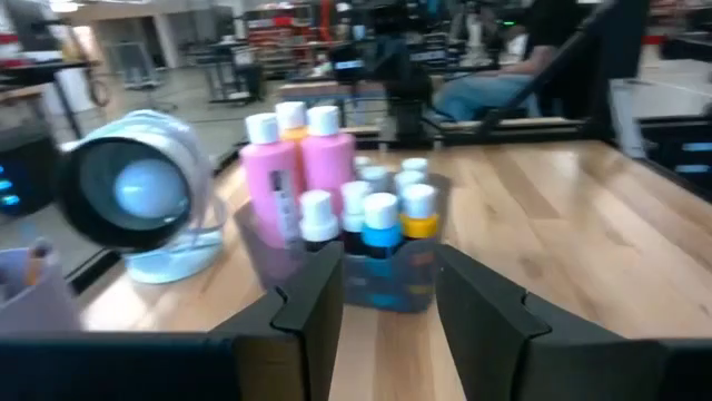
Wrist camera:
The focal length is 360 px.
From where the camera stands, is point (487, 153) or point (507, 351) closer?
A. point (507, 351)
B. point (487, 153)

A. point (507, 351)

Point (503, 196) and point (355, 181): which is further from the camera?
A. point (503, 196)
B. point (355, 181)

A. point (503, 196)

Which lies at a shorter distance from the camera: point (330, 162) or point (505, 240)?
A. point (505, 240)
B. point (330, 162)

B. point (330, 162)

Depth of point (506, 350) from the viewer?
A. 8.1 in
B. 1.4 in
C. 2.5 in
D. 4.5 in

C. 2.5 in

need distance point (330, 162) to point (487, 153)
A. 29.0 in
B. 3.6 in
C. 14.4 in
D. 7.2 in

C. 14.4 in

How much is the distance from point (506, 350) to point (505, 240)?
A. 7.7 in
B. 23.3 in
C. 40.7 in
D. 13.4 in

D. 13.4 in

